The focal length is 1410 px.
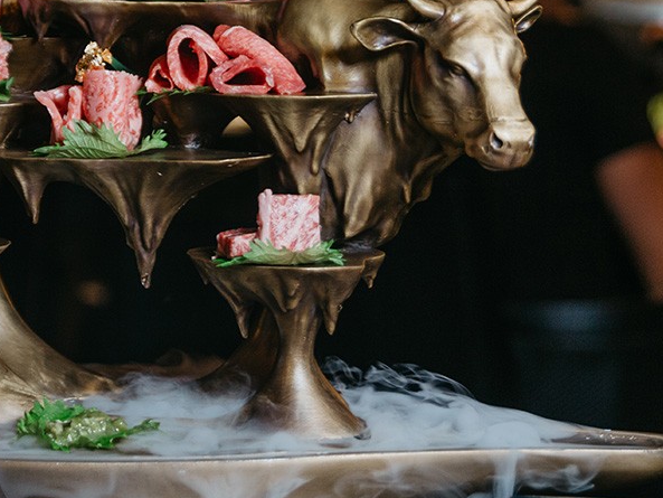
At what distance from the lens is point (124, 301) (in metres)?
2.88

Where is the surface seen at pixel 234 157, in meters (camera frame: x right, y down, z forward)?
(-0.08, -0.08, 1.16)

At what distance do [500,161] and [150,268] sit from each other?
300 millimetres

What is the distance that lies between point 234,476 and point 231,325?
5.14 feet

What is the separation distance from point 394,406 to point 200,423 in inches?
7.2

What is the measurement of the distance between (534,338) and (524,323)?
26mm

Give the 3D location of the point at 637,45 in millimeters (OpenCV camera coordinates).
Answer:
(1138, -760, 5341)

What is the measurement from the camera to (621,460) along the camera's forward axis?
115 cm

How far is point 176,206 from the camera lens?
1.18 metres

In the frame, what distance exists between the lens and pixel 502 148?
3.72ft

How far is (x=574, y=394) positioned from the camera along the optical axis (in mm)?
2185

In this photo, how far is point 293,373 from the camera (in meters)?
1.19

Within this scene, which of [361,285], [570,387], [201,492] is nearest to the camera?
[201,492]

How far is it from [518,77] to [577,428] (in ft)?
1.00

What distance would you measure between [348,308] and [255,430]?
4.79 feet

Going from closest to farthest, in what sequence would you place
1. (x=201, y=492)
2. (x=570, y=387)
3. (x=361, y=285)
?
1. (x=201, y=492)
2. (x=570, y=387)
3. (x=361, y=285)

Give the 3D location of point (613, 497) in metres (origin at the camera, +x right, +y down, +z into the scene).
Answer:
(0.26, 0.23, 1.35)

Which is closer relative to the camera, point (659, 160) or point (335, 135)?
point (335, 135)

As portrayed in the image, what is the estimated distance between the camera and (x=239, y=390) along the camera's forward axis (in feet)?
4.29

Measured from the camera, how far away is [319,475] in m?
1.10

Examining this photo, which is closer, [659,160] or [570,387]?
[570,387]

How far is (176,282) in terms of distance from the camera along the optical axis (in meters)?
2.73

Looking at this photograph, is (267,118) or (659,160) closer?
(267,118)
